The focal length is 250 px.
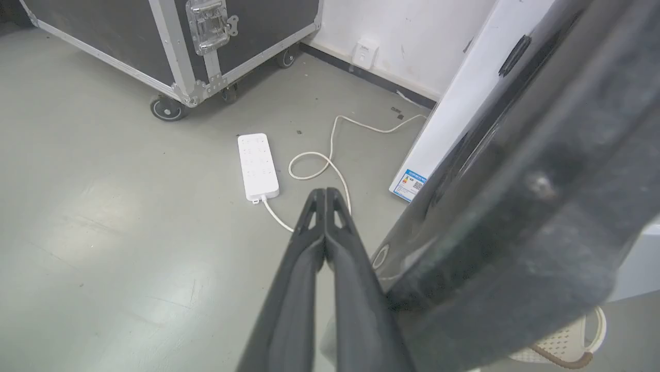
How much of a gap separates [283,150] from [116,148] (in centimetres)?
52.5

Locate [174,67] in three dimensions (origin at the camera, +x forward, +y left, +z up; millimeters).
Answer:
(626, 386, 284)

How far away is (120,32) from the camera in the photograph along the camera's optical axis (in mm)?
644

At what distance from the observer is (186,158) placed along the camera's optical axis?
2.589 ft

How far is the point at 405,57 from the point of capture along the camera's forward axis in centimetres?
103.5

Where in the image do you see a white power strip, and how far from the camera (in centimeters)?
(257,165), 76.7 centimeters

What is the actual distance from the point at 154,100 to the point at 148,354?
73.1 cm

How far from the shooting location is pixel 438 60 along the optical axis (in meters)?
0.98

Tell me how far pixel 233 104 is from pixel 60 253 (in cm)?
67.6

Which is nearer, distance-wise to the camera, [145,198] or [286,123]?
[145,198]

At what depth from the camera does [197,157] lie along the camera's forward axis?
0.79 m

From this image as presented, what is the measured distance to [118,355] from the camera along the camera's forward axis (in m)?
0.47

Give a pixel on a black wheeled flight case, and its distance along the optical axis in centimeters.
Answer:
(170, 35), 55.7 centimeters

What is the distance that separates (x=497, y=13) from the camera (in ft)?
1.19

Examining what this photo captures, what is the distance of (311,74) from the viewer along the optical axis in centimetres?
116.4

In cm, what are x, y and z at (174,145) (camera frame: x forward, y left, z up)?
(81.5, 49.8, 11.3)

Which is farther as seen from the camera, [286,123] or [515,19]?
[286,123]

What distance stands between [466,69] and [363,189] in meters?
0.44

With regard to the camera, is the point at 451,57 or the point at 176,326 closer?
the point at 176,326
